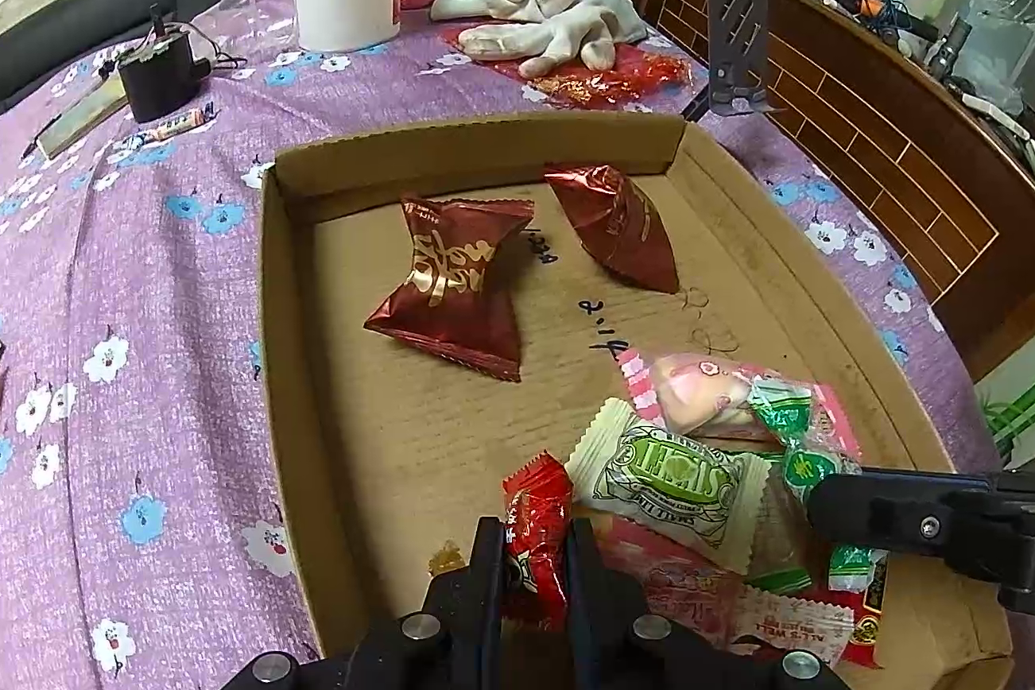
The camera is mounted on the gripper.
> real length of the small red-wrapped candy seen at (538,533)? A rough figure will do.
4 centimeters
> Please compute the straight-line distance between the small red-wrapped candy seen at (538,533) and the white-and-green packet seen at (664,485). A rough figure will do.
4 centimeters
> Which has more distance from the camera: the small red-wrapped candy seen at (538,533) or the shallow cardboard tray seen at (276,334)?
the shallow cardboard tray
